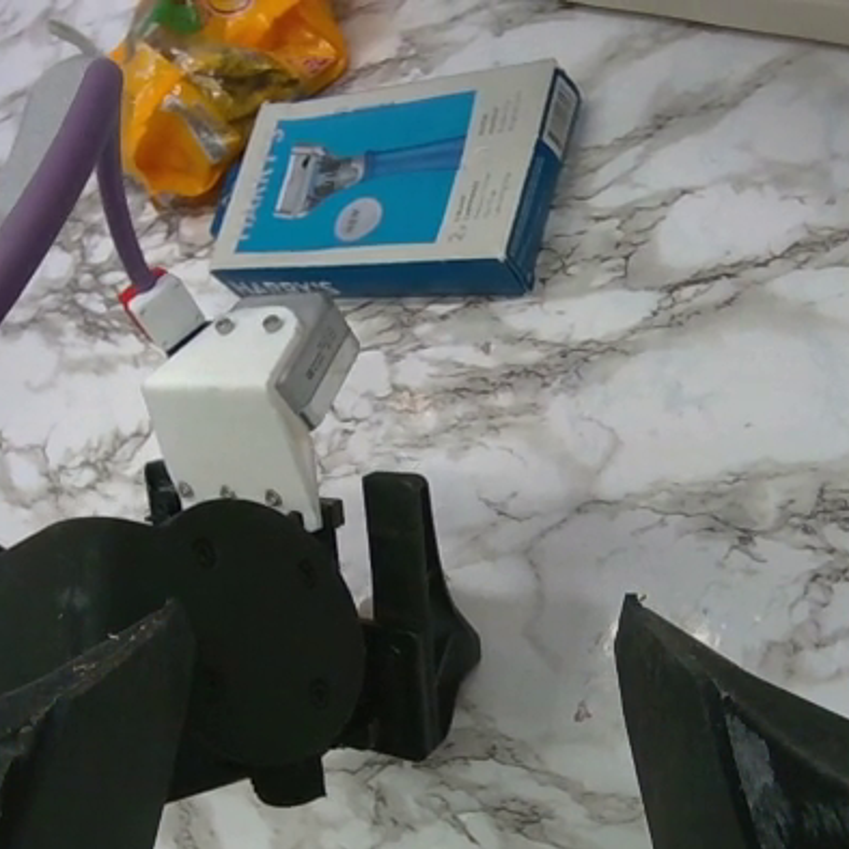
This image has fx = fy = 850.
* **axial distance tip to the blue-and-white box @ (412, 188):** 13 in
